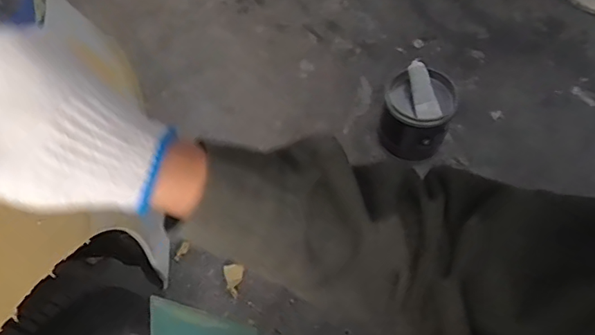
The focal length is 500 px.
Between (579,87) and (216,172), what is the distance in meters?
1.234

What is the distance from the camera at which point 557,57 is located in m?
1.289

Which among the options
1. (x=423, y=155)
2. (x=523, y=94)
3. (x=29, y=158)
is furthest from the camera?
(x=523, y=94)

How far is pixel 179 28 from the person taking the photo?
1323 millimetres

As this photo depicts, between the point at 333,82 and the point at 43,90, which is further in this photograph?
the point at 333,82

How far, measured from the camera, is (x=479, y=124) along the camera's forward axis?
3.886 feet

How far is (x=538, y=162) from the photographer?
113.0 centimetres

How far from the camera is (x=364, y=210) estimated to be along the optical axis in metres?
0.303

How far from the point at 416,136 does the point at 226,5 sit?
693mm

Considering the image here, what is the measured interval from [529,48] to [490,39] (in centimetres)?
10.0

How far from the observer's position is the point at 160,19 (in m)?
1.383

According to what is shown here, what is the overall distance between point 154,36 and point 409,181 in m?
1.175

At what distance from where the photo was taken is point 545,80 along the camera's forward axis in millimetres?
1250

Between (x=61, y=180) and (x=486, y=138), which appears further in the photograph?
(x=486, y=138)

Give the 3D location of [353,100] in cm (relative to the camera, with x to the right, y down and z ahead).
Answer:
(13.8, -16.5, 121.5)

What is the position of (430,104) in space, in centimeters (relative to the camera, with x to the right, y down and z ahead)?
(27.2, -12.9, 101.7)

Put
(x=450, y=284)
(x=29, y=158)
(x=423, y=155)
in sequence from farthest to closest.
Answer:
(x=423, y=155) > (x=450, y=284) > (x=29, y=158)

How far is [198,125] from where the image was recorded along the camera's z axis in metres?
1.176

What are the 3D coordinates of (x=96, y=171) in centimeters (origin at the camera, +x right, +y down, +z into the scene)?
(-9.6, 0.2, 23.7)

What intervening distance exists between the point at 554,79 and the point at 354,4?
557 mm

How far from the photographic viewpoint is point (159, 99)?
4.062 ft

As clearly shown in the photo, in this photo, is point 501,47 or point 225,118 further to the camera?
point 501,47

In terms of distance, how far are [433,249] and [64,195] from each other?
22.4cm
